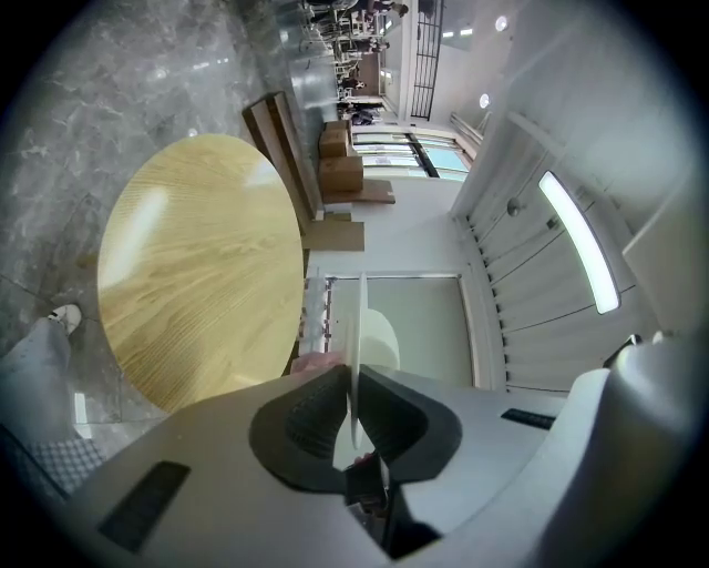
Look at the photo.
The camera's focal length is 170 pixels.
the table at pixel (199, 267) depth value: 19 centimetres.
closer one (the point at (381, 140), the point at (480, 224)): The point at (480, 224).
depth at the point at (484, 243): 211 centimetres.
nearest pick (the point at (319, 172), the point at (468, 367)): The point at (468, 367).
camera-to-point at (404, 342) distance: 210 centimetres.
